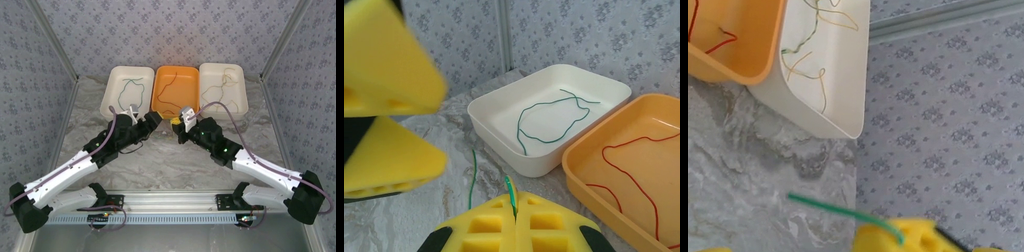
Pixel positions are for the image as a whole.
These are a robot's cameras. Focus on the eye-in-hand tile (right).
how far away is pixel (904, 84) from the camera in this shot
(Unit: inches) 33.3 in
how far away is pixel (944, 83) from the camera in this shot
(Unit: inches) 31.6 in
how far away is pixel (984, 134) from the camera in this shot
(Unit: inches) 28.8 in
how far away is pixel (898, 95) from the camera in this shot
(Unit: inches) 33.3 in
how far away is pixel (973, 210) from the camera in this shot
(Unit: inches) 27.4 in
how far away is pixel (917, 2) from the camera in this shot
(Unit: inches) 32.1 in
